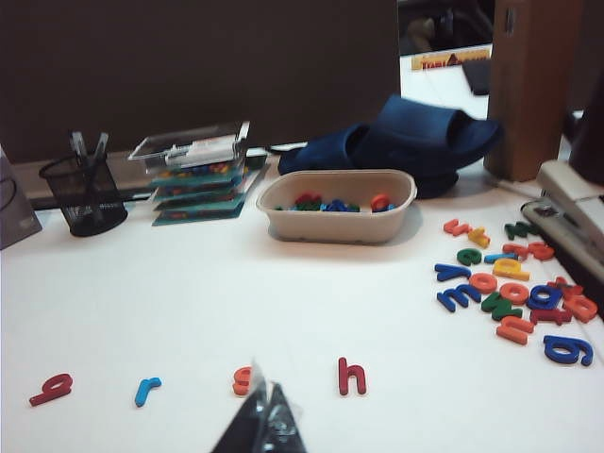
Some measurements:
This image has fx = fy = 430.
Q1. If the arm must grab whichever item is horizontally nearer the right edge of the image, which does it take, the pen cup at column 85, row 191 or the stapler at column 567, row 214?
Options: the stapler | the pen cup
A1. the stapler

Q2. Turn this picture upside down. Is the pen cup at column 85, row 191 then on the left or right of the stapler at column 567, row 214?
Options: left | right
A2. right

